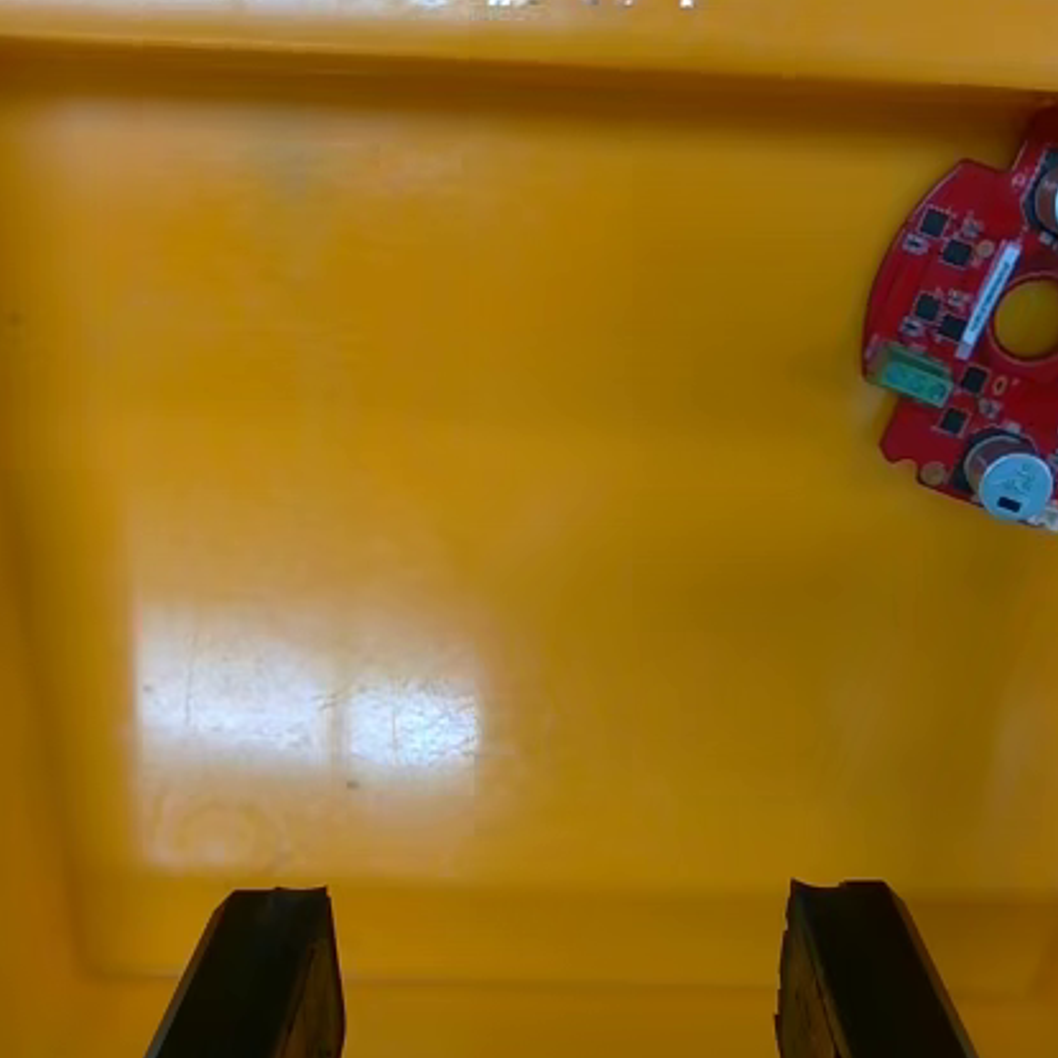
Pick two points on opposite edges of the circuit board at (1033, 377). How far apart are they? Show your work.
Physical size ≈ 8.9 cm
Edge pixels: (1033, 121), (1033, 523)
Size in pixels = 523 − 121 = 402 px
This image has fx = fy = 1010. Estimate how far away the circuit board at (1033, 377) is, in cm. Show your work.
Depth = focal length × physical size ÷ size in pixels = 1010 × 8.9 ÷ 402 = 22.4 cm
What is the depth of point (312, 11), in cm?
15.1
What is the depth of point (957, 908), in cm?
30.4
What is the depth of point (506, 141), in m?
0.22
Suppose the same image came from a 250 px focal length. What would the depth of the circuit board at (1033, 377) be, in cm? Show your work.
Depth = focal length × physical size ÷ size in pixels = 250 × 8.9 ÷ 402 = 5.5 cm
